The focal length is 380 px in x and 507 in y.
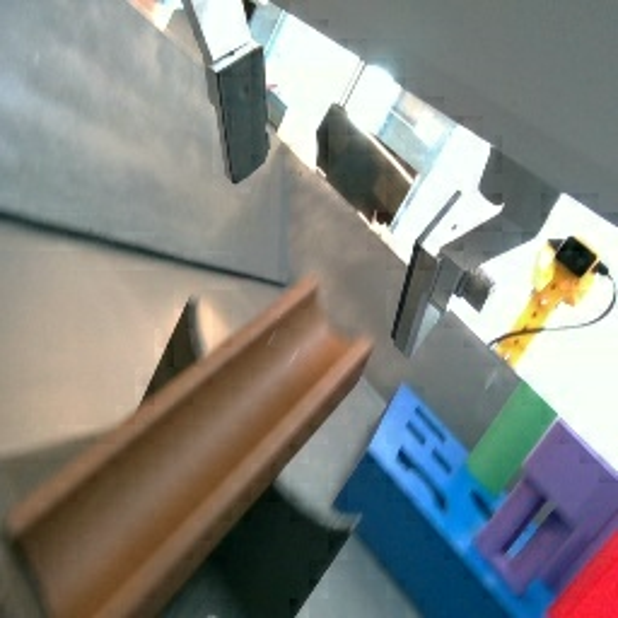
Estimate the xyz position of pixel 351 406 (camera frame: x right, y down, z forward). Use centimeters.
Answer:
(6.2, 9.3, 47.8)

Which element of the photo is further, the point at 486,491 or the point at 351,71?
the point at 351,71

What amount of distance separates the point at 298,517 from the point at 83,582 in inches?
3.31

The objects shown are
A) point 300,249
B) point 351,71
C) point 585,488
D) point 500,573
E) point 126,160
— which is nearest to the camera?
point 585,488

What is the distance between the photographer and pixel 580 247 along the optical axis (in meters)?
0.52

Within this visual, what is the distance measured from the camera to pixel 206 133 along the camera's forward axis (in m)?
0.49

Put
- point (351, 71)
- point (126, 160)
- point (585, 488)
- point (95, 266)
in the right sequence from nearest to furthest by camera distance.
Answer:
point (585, 488) → point (95, 266) → point (126, 160) → point (351, 71)

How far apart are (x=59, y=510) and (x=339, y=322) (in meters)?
0.51

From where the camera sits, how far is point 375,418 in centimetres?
50.2

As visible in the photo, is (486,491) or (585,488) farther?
(486,491)

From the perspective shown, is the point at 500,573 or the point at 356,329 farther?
the point at 356,329

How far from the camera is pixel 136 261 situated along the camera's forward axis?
0.37 meters

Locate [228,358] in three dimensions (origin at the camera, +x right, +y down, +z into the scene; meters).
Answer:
(-0.034, 0.017, 0.172)

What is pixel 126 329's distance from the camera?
0.29 metres

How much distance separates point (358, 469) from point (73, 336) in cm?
21.7

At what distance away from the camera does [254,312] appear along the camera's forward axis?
48.0 cm

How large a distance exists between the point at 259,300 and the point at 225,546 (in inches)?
13.81

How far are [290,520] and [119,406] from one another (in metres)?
0.12

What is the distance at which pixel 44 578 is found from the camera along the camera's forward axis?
12.7 cm

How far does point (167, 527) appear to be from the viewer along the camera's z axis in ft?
0.47

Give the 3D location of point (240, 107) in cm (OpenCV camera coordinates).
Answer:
(-2.6, -6.3, 15.6)

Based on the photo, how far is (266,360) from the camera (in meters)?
0.19

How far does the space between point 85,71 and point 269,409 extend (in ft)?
1.04
